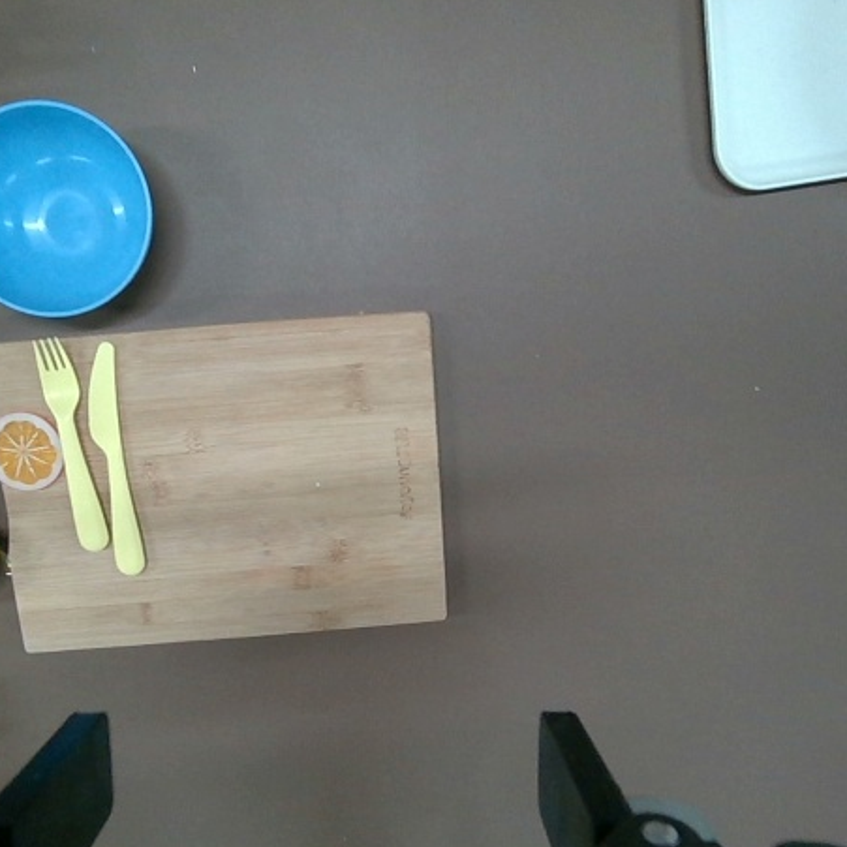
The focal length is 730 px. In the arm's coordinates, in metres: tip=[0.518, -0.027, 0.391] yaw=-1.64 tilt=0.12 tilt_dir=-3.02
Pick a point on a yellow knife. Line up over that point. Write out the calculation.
Yellow knife: at (100, 399)
Where the gripper would land: (345, 431)
Offset right in the picture ≈ -0.176 m
Offset up in the picture ≈ 0.030 m
Picture right, in the arm's axes = (cos(yaw), sin(yaw)) = (cos(-1.64), sin(-1.64)) = (-0.069, -0.998)
Picture up, in the arm's axes = (-sin(yaw), cos(yaw)) = (0.998, -0.069)
Move = offset right * picture right + offset up * picture up = -0.176 * (-0.069, -0.998) + 0.030 * (0.998, -0.069) = (0.042, 0.174) m
Goal = tip + move = (0.518, -0.027) + (0.042, 0.174) = (0.560, 0.147) m
Length of the move = sqrt(0.042^2 + 0.174^2) = 0.179 m
Lined up to begin with (within 0.02 m)? 0.179 >= 0.02, so no
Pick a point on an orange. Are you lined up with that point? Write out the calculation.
Orange: at (21, 449)
Where the gripper would land: (345, 431)
Offset right in the picture ≈ -0.237 m
Offset up in the picture ≈ -0.005 m
Picture right, in the arm's axes = (cos(yaw), sin(yaw)) = (cos(-1.64), sin(-1.64)) = (-0.069, -0.998)
Picture up, in the arm's axes = (-sin(yaw), cos(yaw)) = (0.998, -0.069)
Move = offset right * picture right + offset up * picture up = -0.237 * (-0.069, -0.998) + (-0.005) * (0.998, -0.069) = (0.011, 0.237) m
Goal = tip + move = (0.518, -0.027) + (0.011, 0.237) = (0.529, 0.210) m
Length of the move = sqrt(0.011^2 + 0.237^2) = 0.237 m
Lined up (within 0.02 m)? 0.237 >= 0.02, so no
